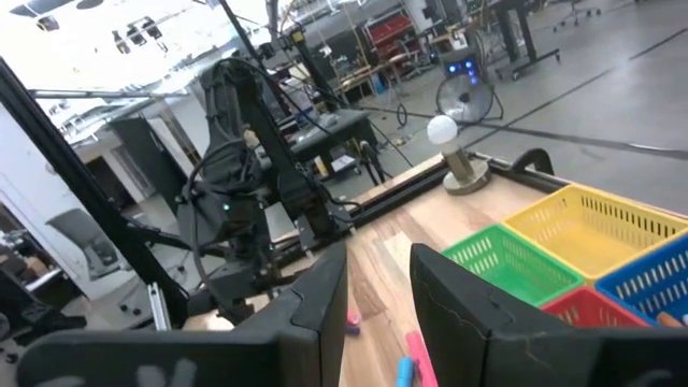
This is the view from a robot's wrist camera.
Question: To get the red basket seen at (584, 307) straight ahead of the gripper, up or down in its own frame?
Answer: Down.

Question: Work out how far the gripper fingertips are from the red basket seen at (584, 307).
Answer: ~305 millimeters.

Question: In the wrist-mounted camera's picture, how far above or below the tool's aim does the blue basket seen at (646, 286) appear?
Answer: Down by 134 millimeters.

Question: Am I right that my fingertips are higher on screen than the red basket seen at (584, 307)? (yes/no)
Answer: Yes.

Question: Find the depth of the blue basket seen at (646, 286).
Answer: ~318 millimeters.

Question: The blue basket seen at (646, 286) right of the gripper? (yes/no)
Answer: Yes.

